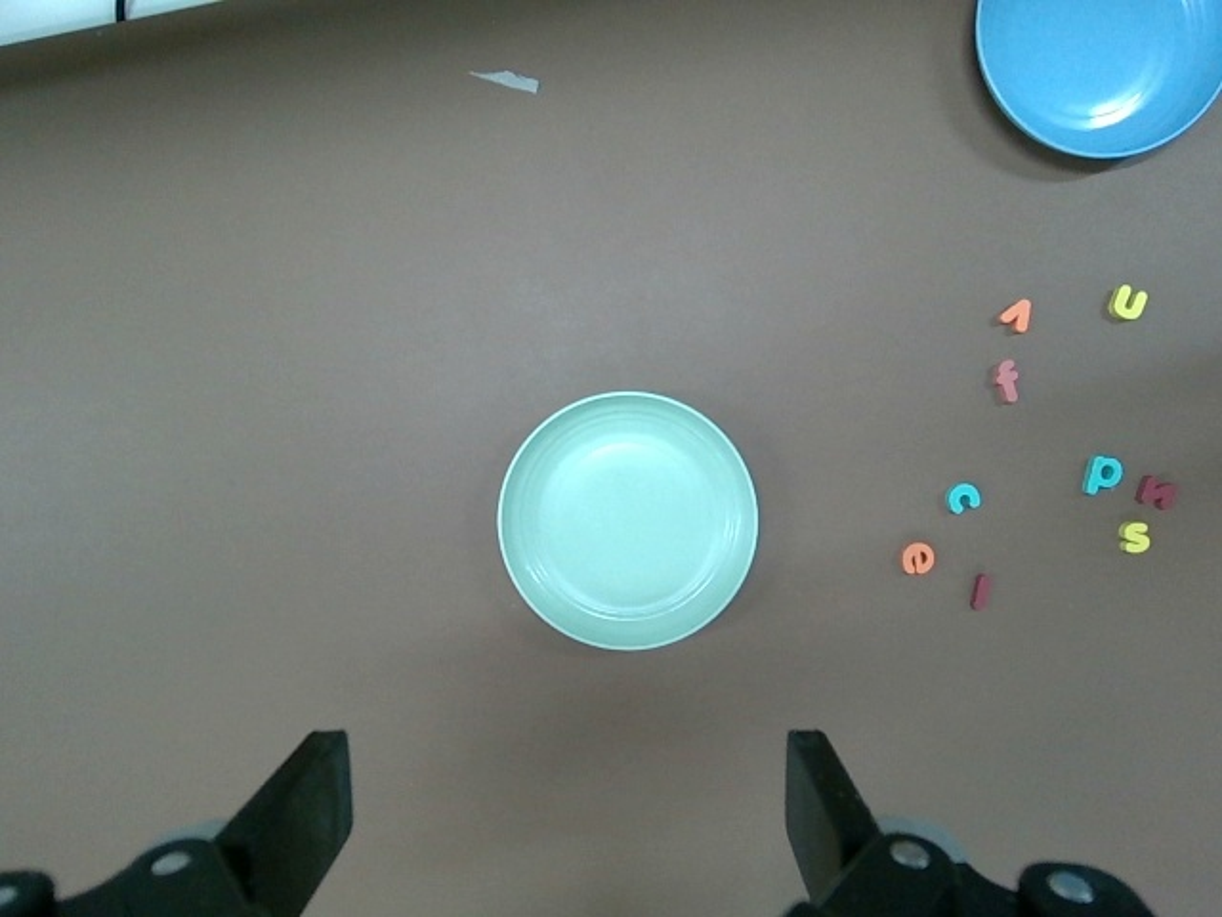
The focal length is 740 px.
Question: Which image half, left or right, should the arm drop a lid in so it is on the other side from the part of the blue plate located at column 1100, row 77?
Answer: Left.

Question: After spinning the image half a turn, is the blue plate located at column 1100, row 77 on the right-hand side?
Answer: No.

